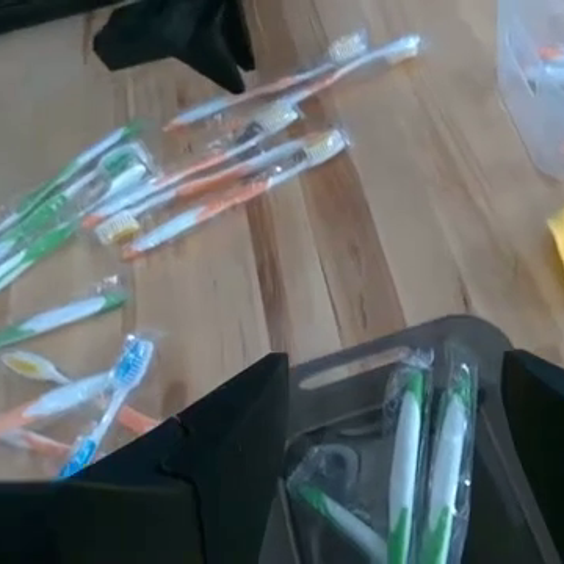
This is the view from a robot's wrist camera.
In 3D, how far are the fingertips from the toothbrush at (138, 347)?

24.5 centimeters

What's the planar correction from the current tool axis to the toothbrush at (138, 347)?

14.3 centimeters to the left and 8.9 centimeters down

